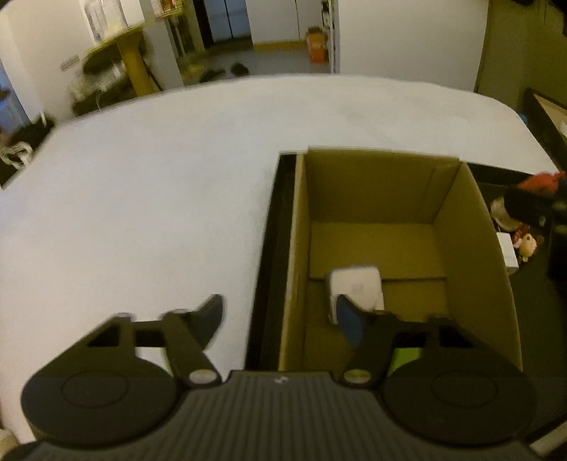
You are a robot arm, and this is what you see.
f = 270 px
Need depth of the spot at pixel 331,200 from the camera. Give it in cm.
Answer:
Around 23.7 cm
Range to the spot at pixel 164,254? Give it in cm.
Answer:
Around 27.4 cm
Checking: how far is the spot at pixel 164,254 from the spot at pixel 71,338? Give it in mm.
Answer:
Around 164 mm
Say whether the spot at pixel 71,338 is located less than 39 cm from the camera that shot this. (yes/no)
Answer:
Yes
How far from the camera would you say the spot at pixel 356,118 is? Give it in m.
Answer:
Around 0.395 m
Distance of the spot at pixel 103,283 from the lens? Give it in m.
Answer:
Around 0.260 m
